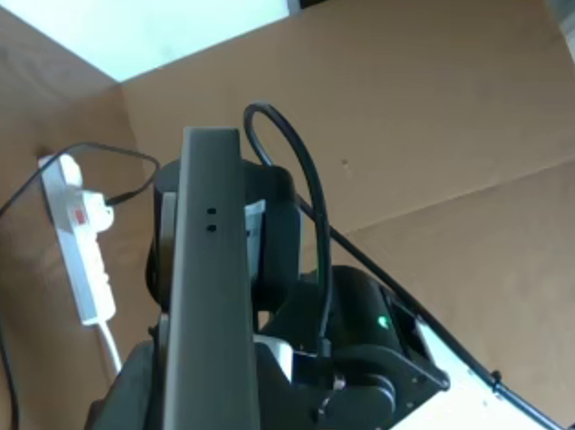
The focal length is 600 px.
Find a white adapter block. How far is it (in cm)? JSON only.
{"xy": [83, 216], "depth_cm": 68.5}
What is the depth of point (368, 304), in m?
0.312
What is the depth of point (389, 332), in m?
0.300
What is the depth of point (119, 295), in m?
0.841
